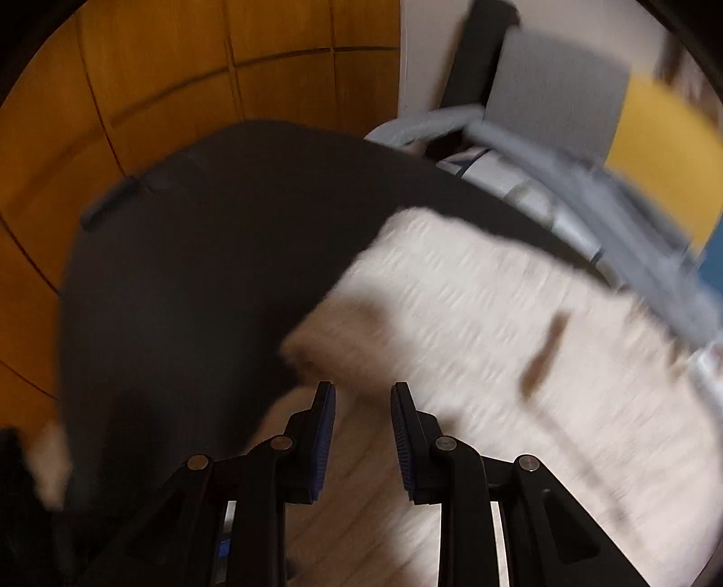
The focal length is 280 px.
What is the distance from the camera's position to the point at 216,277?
0.693ft

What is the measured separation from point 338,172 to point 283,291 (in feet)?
0.614

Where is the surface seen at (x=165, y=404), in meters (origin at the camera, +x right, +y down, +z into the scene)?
(-0.132, 0.060, 0.147)

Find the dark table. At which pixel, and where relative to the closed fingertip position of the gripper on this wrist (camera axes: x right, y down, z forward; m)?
(203, 280), offset (-0.136, -0.068, 0.081)

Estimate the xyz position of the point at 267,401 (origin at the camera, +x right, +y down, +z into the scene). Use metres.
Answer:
(-0.055, 0.050, 0.153)

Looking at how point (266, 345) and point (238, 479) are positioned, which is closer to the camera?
point (238, 479)

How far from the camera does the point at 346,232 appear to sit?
0.235 meters

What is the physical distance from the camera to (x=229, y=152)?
0.390 m

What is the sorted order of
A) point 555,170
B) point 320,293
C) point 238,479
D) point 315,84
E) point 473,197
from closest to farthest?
point 238,479, point 320,293, point 473,197, point 555,170, point 315,84

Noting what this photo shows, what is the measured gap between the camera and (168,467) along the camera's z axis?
0.408ft

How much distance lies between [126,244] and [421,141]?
1.961 feet

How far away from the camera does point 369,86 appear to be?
0.891 m

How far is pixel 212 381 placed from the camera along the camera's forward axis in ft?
0.519

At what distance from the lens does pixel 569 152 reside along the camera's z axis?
45.7 centimetres

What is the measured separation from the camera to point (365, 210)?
25.3cm

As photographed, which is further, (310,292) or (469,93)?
(469,93)

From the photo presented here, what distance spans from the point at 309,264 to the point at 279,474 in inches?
6.77

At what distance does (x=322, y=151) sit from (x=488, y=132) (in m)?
0.460
